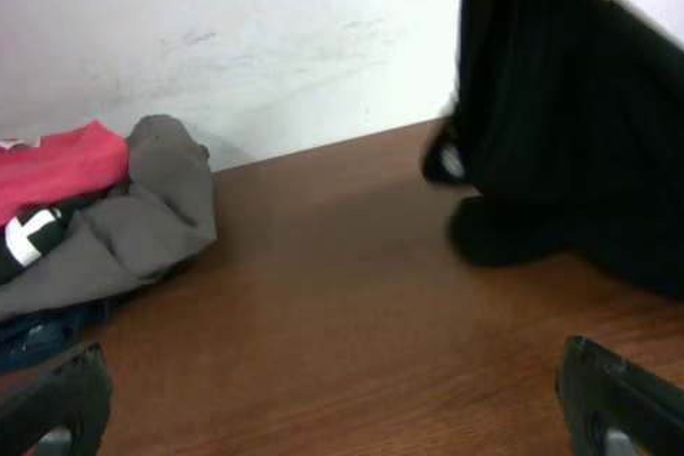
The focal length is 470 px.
The forward distance from the fingertips along the approach axis to the grey garment at pixel (146, 226) is 0.263 meters.
The straight-line distance between the gripper tips and the dark cloth at pixel (29, 339) is 0.365 meters.
Along the gripper's pointing direction, the black garment at pixel (587, 136) lies ahead of the fingertips by 0.226 meters.
